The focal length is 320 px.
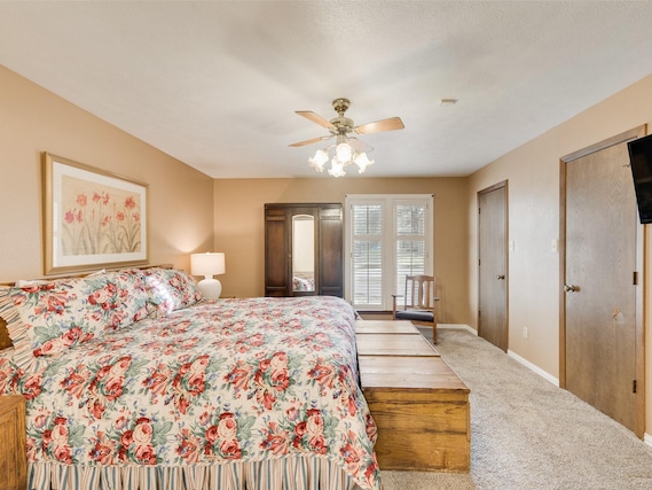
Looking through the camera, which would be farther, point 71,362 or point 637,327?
point 637,327

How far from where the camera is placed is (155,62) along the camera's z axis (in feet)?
6.24

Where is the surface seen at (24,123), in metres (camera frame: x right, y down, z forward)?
(-1.94, -0.78, 2.08)

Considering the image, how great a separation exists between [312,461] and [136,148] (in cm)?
316

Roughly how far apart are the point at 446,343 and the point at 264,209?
3281 millimetres

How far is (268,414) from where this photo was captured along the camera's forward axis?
1.53 metres

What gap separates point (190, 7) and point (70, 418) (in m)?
2.04

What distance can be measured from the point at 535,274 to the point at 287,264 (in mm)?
3220

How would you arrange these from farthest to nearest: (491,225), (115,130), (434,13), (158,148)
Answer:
(491,225), (158,148), (115,130), (434,13)

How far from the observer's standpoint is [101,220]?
2.70 metres

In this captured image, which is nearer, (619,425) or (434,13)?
(434,13)

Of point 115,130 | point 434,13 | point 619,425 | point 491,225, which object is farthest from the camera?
point 491,225

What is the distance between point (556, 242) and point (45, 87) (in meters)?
4.26

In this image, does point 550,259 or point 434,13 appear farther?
point 550,259

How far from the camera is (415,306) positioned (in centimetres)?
458

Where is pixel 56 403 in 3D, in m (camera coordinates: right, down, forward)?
(-1.31, 0.77, 1.57)

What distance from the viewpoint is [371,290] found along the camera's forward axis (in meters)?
4.92

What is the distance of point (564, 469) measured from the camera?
1.80 metres

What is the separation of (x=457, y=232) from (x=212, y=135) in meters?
3.75

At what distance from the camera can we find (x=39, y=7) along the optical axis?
149 centimetres

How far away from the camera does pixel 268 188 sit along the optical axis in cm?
501

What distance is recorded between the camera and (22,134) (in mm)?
2068

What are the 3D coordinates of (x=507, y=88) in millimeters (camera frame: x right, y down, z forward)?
(1269, -1089, 2172)
